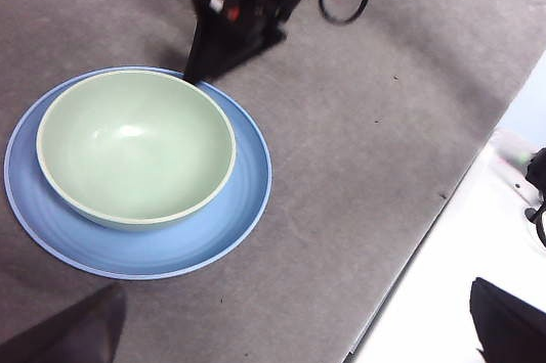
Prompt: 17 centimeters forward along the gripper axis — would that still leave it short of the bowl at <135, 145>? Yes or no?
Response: Yes.

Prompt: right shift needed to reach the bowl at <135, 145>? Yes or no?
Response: No.

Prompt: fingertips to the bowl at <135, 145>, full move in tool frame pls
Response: Left: 14.2 centimeters, then down: 4.0 centimeters, then forward: 28.1 centimeters.

